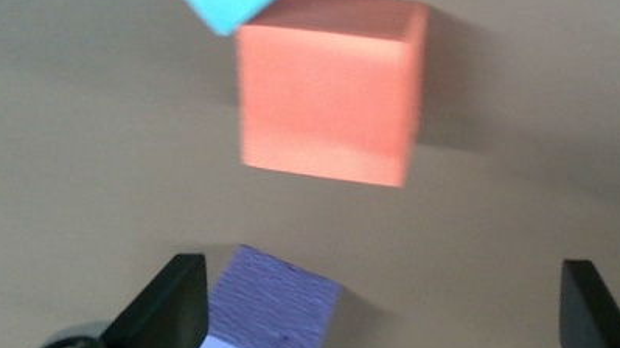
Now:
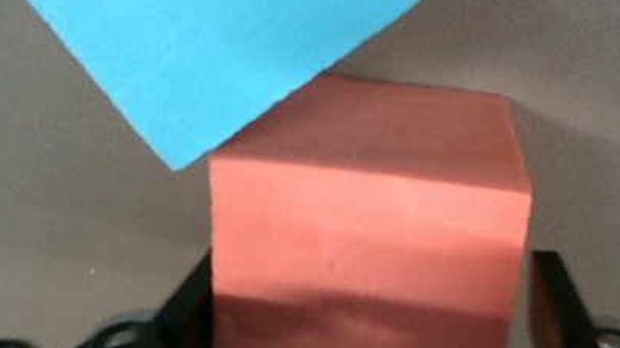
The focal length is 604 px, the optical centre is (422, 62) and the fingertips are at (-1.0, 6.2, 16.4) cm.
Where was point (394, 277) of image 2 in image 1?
[336, 90]
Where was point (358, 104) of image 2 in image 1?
[330, 5]
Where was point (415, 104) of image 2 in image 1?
[365, 5]
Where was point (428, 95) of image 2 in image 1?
[375, 2]
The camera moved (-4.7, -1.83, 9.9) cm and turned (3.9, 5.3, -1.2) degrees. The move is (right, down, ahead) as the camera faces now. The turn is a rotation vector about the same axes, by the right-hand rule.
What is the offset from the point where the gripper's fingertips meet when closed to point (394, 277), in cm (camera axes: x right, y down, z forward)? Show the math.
Match in image 1: (336, 90)
Lens distortion: small
Without the rotation = (336, 90) rotated by (-3.9, -5.3, 1.2) degrees = (276, 130)
Disparity in y = 130 - 277 = -147 px
Pixels from centre = 130 - 62 = 68 px
Depth = (focal length · move down - pixels from centre · move ahead) / disparity = (604 · (-1.83) - 68 · 9.9) / (-147) = (-1105.32 - 673.2) / (-147) = -1778.52 / (-147) = 12.1 cm
Right of the camera = (x - centre x) · depth / focal length = (394 - 422) · 12.1 / 604 = -0.6 cm
Down from the camera = (y - centre y) · depth / focal length = (277 - 62) · 12.1 / 604 = 4.3 cm
From the fingertips = (right, down, depth) - fingertips = (-0.6, 4.3, 12.1) - (-1.0, 6.2, 16.4) = (0.4, -1.9, -4.3) cm
Would the fingertips close on that exact spot? no
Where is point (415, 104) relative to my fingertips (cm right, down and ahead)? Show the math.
Match in image 1: (365, 5)
Lens distortion: small
Without the rotation = (365, 5) rotated by (-3.9, -5.3, 1.2) degrees = (309, 44)
Disparity in x = 309 - 415 = -106 px
Pixels from centre = 309 - 422 = -113 px
Depth = (focal length · move right - pixels from centre · move ahead) / disparity = (604 · (-4.7) - (-113) · 9.9) / (-106) = (-2838.8 - (-1118.7)) / (-106) = -1720.1 / (-106) = 16.2 cm
Right of the camera = (x - centre x) · depth / focal length = (415 - 422) · 16.2 / 604 = -0.2 cm
Down from the camera = (y - centre y) · depth / focal length = (104 - 62) · 16.2 / 604 = 1.1 cm
From the fingertips = (right, down, depth) - fingertips = (-0.2, 1.1, 16.2) - (-1.0, 6.2, 16.4) = (0.8, -5.1, -0.2) cm
Would the fingertips close on that exact spot? no
